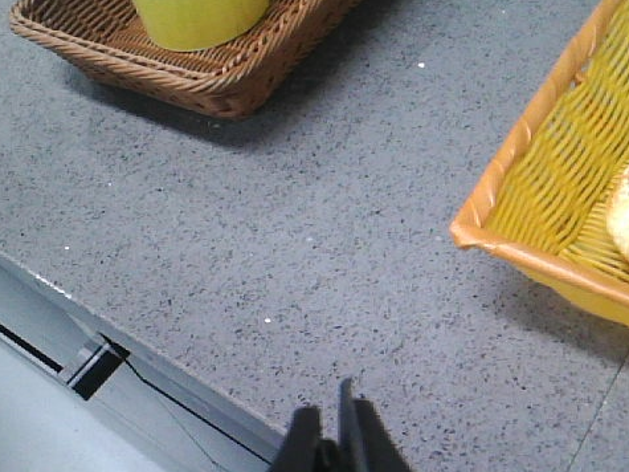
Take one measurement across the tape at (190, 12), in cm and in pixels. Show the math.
Physical size ≈ 10.1 cm
Opposite edges: (138, 12), (264, 12)
Apparent size = 264 − 138 = 126 px
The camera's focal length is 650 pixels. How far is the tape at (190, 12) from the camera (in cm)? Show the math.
Distance from the camera = focal length × physical size / apparent size = 650 × 10.1 / 126 = 52.1 cm
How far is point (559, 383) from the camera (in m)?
0.325
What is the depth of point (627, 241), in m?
0.319
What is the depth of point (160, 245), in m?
0.434
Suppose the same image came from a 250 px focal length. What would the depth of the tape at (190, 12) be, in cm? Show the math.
Distance from the camera = focal length × physical size / apparent size = 250 × 10.1 / 126 = 20.0 cm
